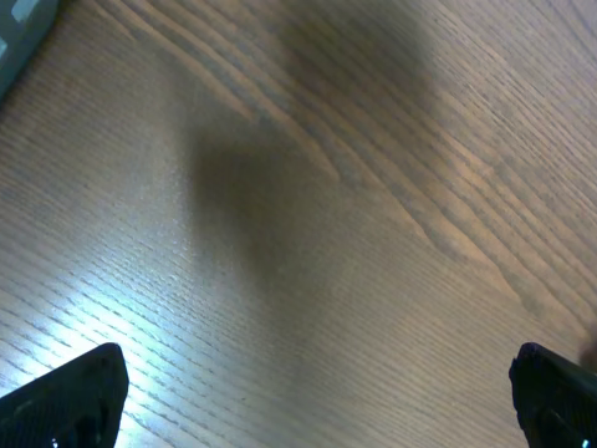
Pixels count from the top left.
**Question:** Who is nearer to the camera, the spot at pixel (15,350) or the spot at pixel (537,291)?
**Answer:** spot at pixel (15,350)

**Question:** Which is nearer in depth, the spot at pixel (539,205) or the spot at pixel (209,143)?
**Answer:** spot at pixel (209,143)

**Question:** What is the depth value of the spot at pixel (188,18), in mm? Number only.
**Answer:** 225

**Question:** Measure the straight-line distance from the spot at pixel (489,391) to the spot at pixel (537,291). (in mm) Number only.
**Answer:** 79

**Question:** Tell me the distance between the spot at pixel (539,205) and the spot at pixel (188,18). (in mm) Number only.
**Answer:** 262

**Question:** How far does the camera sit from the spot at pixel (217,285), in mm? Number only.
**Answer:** 230

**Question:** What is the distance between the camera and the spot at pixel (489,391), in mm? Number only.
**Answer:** 273

